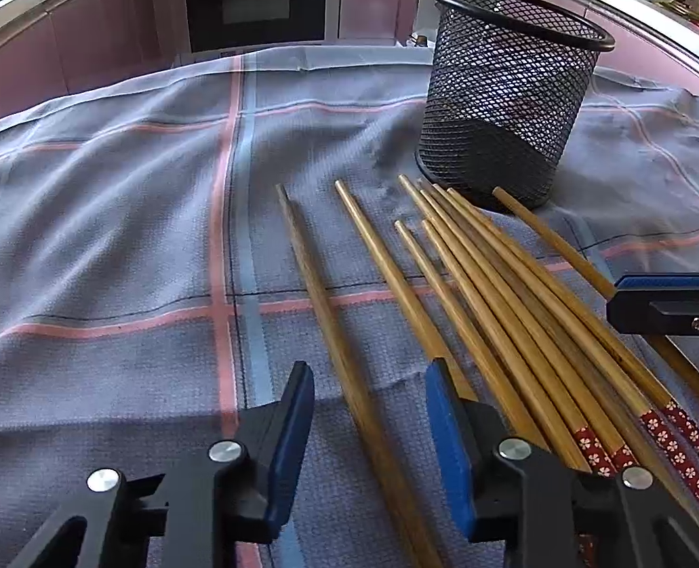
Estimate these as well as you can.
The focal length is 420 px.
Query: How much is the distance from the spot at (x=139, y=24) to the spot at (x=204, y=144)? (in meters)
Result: 1.629 meters
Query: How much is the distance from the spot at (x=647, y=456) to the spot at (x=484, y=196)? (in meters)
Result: 0.141 meters
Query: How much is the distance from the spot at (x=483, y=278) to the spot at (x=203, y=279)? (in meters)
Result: 0.111 meters
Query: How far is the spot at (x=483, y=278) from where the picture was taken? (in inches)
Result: 6.4 inches
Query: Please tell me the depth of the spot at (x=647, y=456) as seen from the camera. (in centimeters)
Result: 11.2 centimeters
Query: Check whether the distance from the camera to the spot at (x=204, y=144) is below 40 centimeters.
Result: yes
